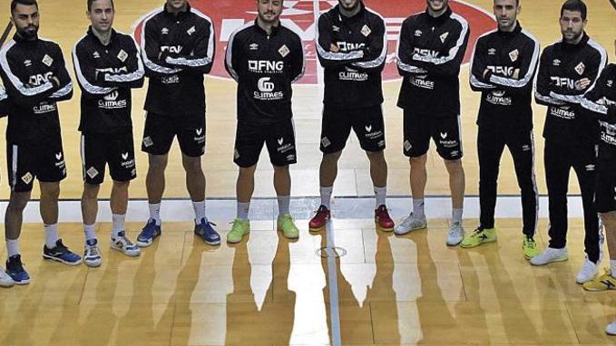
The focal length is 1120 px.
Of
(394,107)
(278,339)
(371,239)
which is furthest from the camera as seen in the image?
(394,107)

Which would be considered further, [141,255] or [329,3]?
[329,3]

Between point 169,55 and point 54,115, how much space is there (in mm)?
936

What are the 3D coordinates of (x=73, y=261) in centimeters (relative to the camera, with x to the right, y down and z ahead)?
(-168, 63, 799)

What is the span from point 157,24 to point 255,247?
1781 mm

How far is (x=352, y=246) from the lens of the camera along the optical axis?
8.27m

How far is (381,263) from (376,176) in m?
0.79

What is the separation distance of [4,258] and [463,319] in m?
3.30

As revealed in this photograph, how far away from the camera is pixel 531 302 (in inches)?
295

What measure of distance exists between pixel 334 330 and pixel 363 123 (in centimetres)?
175

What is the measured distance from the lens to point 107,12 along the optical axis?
7661mm

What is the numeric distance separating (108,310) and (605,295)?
3321 mm

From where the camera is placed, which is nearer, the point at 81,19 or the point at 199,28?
the point at 199,28

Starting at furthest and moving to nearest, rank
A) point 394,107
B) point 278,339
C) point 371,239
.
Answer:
point 394,107
point 371,239
point 278,339

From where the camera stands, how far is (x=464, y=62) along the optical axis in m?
11.5

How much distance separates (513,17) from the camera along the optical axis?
7.74m

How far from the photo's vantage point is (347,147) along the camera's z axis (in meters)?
9.98

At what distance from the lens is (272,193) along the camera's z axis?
9.13m

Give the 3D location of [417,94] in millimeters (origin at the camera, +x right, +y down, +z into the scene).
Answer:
(792, -566, 8103)

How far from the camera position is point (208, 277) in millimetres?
7860

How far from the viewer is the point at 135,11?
12892 millimetres

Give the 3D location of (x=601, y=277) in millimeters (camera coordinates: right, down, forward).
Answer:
(1991, 712, 7660)
